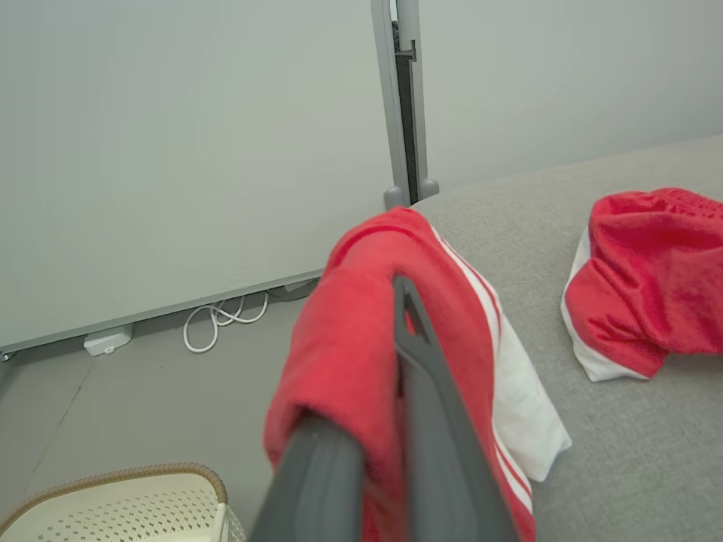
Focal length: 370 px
I want the one farther from the camera, pixel (265, 262) or pixel (282, 59).
Options: pixel (282, 59) | pixel (265, 262)
pixel (265, 262)
Range to pixel (595, 98)?
Options: 28 inches | 15 inches
28 inches
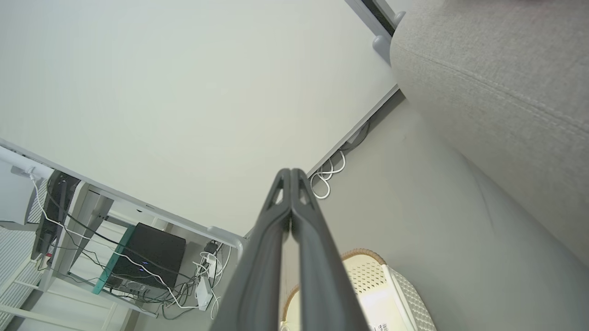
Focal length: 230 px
I want the one farther from the camera, pixel (284, 17) or pixel (88, 179).
Options: pixel (88, 179) | pixel (284, 17)
pixel (88, 179)
Range to pixel (371, 203)?
Options: 12 inches | 26 inches
26 inches
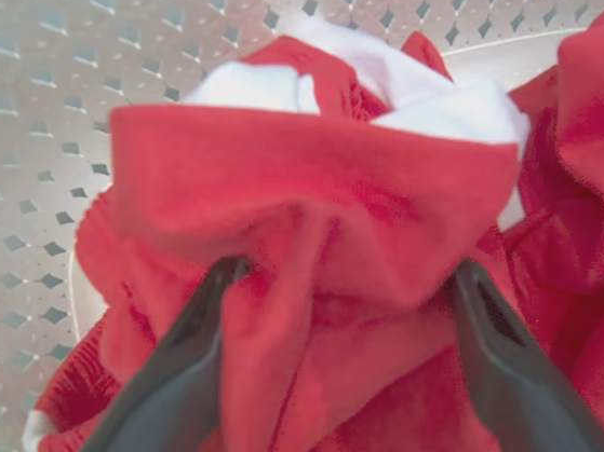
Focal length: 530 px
I want the one farther from the camera, pixel (15, 363) or pixel (39, 45).
Options: pixel (39, 45) | pixel (15, 363)
pixel (15, 363)
Range to pixel (492, 37)?
Options: 13 inches | 7 inches
7 inches
